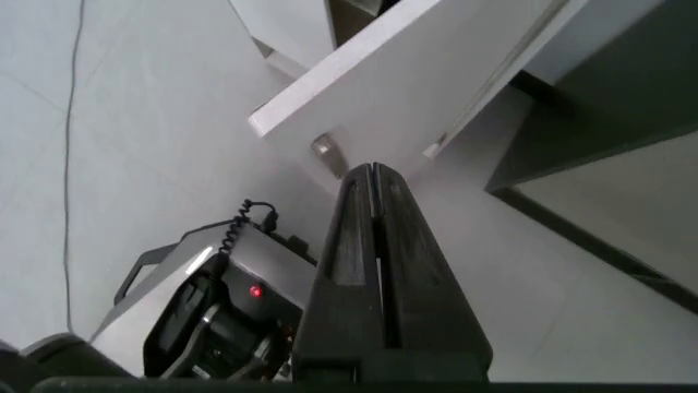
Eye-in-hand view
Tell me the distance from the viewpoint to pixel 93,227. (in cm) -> Approx. 108.9 cm
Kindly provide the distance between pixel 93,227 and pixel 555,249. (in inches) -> Approx. 53.0 in
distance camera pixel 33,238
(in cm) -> Approx. 111.4 cm
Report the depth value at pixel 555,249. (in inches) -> Approx. 37.2 in
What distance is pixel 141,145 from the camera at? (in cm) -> Approx. 106.7 cm
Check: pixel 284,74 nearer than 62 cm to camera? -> No
